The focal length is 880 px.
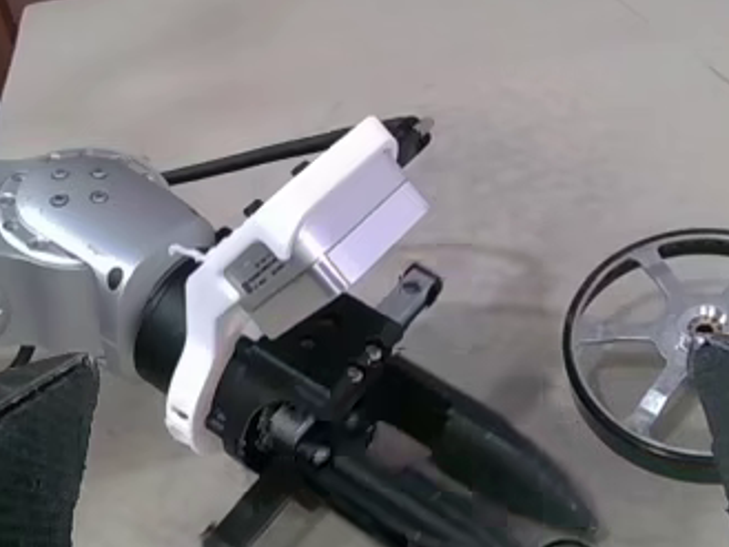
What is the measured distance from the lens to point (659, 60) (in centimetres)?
47.3

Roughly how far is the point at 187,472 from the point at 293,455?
0.066 meters

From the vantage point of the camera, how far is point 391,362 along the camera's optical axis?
10.59 inches

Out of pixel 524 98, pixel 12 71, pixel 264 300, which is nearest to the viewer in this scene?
pixel 264 300

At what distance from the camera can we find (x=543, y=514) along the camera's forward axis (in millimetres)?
251

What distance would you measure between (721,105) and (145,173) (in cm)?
28.5

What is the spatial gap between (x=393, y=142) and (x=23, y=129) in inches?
15.02

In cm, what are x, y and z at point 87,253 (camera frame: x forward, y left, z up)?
(25.0, 8.1, 0.6)

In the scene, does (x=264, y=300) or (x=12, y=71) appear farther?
(x=12, y=71)

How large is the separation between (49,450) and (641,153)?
360 millimetres

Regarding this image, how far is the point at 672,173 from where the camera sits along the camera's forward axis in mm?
384

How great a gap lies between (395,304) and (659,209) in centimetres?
16.0

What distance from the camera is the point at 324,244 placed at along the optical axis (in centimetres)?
20.8

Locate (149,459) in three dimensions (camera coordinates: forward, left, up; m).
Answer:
(0.287, 0.072, -0.062)

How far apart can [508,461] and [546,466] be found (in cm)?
1.1

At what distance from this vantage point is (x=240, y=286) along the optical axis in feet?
0.698

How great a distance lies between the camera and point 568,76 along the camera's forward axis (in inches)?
18.70

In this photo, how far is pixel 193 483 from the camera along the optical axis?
278mm

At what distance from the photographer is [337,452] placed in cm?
23.6

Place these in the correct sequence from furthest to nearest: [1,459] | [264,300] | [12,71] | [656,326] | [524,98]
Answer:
[12,71]
[524,98]
[656,326]
[264,300]
[1,459]

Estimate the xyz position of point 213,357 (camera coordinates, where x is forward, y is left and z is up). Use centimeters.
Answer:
(22.9, 4.0, -2.2)

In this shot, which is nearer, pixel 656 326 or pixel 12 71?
pixel 656 326

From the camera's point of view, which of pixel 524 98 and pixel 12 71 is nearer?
pixel 524 98
